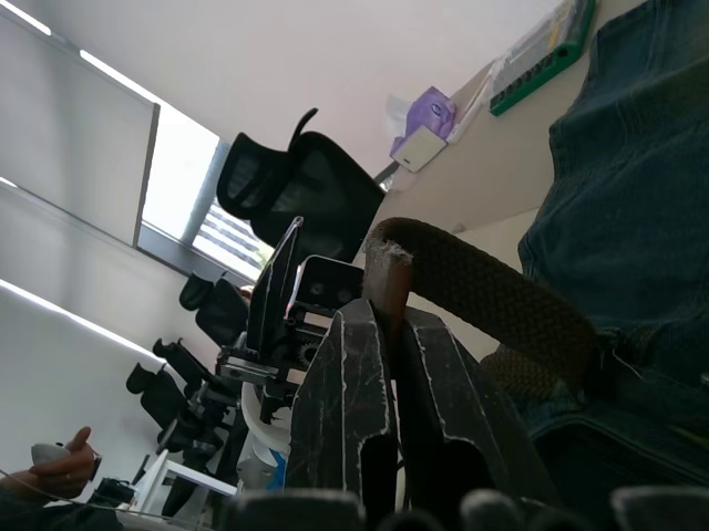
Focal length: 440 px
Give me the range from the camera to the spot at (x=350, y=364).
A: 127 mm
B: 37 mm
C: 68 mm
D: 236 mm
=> C
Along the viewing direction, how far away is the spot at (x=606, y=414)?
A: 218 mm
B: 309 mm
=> A
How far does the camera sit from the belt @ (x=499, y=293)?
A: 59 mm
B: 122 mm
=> B
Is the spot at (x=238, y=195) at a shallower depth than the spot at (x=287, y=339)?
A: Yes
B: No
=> B
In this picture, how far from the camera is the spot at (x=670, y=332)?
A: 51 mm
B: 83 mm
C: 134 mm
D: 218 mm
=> D
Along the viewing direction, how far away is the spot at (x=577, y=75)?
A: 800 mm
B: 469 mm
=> B
